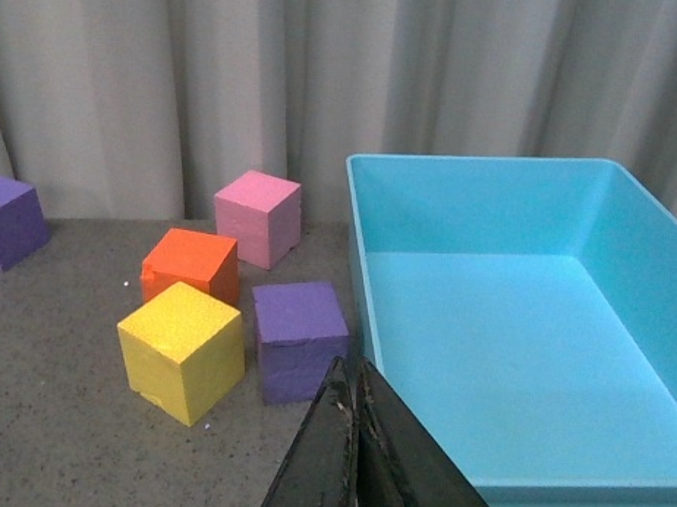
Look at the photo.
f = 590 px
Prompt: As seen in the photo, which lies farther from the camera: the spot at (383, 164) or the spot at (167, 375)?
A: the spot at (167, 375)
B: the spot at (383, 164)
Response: B

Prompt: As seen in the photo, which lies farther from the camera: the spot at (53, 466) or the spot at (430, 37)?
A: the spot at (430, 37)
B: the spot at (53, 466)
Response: A

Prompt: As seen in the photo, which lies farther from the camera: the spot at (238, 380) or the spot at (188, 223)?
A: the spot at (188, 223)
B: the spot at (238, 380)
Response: A

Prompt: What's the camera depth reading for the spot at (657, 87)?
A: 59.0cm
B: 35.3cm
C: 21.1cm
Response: A

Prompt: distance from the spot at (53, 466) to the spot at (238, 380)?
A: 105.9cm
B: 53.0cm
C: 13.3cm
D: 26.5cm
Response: C

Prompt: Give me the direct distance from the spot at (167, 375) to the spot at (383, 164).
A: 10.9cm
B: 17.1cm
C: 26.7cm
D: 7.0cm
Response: C

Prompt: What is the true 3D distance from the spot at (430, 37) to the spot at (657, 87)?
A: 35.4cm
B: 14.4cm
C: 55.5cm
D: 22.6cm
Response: D

